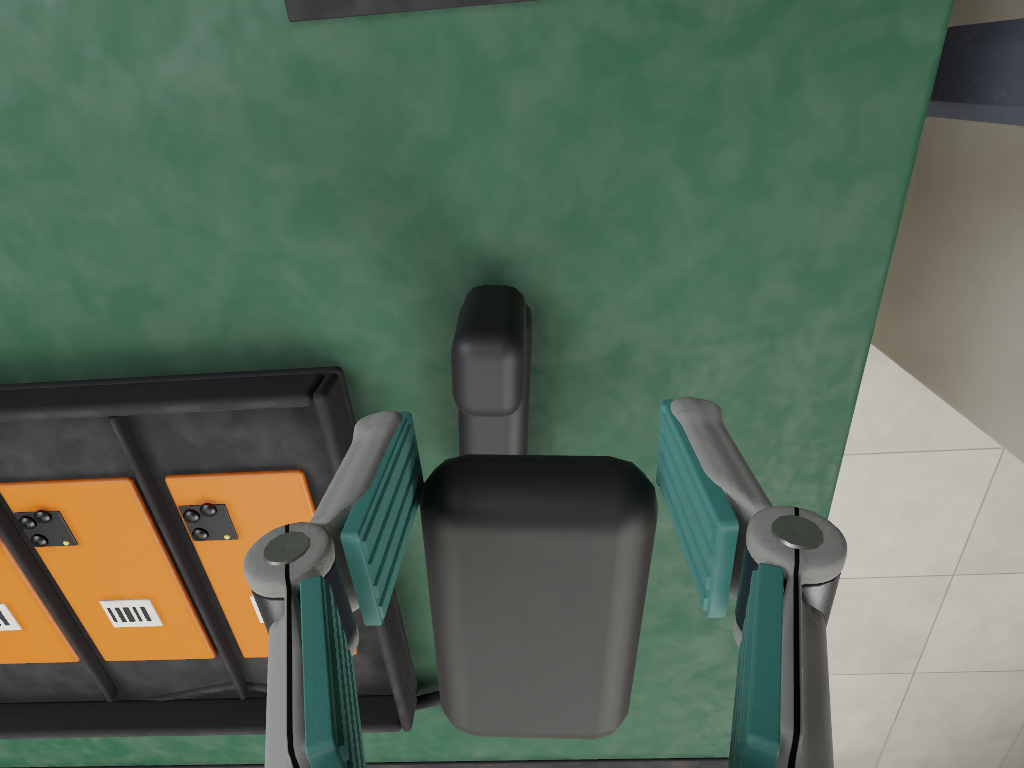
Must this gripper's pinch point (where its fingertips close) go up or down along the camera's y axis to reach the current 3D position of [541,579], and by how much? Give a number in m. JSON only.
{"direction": "down", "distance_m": 0.027}

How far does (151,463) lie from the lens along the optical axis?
625mm

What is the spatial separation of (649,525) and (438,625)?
2.52 inches

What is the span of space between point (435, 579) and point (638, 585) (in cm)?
5.1

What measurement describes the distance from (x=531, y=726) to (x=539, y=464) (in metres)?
0.086

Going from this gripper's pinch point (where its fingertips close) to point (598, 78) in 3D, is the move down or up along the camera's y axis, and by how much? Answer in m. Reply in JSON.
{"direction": "up", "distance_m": 0.261}

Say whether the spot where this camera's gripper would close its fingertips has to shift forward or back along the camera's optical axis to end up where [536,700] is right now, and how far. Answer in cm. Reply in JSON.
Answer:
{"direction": "forward", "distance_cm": 2.8}

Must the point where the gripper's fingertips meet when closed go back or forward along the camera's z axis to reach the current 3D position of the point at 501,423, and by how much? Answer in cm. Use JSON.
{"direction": "forward", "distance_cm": 39.5}

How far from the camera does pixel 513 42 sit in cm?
44.1

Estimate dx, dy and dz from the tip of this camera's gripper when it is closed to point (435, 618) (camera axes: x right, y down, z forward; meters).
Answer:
(-0.027, 0.042, 0.020)

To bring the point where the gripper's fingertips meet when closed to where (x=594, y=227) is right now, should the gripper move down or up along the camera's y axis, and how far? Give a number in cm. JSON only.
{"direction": "up", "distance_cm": 15.9}

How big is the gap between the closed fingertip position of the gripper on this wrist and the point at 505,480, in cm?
0.8

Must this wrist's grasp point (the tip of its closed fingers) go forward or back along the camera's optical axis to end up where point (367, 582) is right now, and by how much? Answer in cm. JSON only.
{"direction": "back", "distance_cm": 2.7}

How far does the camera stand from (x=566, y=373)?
0.575 metres

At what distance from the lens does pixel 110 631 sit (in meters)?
0.745

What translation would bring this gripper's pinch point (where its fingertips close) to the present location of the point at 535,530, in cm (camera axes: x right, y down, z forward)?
(-0.1, 1.3, -0.2)

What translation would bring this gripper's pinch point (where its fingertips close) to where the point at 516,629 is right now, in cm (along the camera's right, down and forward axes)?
(-0.5, 4.3, 1.4)

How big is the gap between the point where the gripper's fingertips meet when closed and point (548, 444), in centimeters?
48.5

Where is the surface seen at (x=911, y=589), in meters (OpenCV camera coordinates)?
(1.197, 0.616, 1.719)

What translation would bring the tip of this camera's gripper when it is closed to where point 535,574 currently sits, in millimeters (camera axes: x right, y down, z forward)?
(0, 25, 4)
